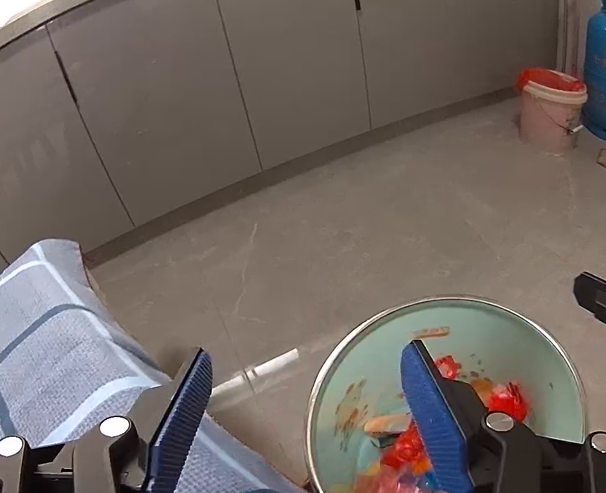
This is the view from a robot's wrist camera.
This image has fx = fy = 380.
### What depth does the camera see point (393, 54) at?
111.2 cm or so.

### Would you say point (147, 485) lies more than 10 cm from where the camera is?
no

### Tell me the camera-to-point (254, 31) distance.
Its depth is about 89.8 cm.

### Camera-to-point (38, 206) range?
I'd estimate 87.3 cm.

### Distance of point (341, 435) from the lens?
About 34.8 cm.

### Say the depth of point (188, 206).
Maybe 112.4 cm.

